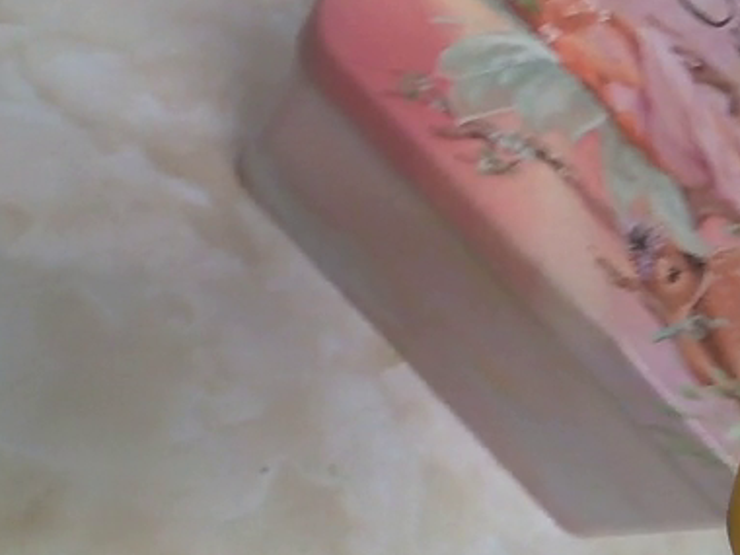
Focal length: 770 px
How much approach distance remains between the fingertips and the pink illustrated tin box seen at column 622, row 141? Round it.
12 cm
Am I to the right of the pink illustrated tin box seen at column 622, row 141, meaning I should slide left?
no
